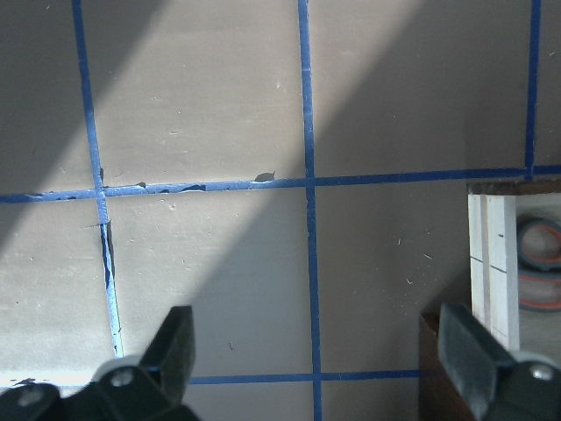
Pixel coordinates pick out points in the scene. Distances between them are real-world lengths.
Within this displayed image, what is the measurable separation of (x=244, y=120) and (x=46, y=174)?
23.2cm

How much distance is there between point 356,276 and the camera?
46.7 cm

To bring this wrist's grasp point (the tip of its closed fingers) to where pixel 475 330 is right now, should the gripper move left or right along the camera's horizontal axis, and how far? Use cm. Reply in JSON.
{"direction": "right", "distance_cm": 4.3}

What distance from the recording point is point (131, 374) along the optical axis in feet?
0.322

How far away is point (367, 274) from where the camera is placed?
46.6cm

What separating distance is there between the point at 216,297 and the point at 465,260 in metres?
0.287

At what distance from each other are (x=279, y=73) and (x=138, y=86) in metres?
0.153

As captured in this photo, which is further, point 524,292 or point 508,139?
point 508,139

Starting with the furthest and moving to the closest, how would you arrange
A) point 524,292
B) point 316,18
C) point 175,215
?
point 175,215
point 316,18
point 524,292

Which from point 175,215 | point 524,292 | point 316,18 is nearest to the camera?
point 524,292

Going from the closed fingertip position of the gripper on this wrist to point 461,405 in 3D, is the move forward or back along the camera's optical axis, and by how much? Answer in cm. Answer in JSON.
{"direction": "forward", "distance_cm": 20.5}

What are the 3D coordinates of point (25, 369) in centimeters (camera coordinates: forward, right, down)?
(49.7, -31.9, 19.5)

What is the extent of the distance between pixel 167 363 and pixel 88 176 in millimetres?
401

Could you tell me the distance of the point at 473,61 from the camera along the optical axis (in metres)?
0.428

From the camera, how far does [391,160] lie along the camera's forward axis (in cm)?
44.6

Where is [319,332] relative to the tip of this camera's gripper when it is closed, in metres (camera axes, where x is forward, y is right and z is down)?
(0.319, 0.026, 0.105)

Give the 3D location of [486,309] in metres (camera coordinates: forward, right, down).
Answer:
(0.336, 0.164, 0.082)

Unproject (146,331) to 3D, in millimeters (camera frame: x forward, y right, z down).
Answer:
(485, -167, 144)

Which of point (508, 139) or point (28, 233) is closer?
point (508, 139)

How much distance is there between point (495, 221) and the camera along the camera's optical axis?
305 millimetres

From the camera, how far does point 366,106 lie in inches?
17.23

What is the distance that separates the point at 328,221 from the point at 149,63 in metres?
0.258

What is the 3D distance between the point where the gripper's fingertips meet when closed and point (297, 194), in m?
0.300

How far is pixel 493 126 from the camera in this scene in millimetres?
437

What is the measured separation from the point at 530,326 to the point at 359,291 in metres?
0.175

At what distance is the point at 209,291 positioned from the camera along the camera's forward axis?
0.474 metres
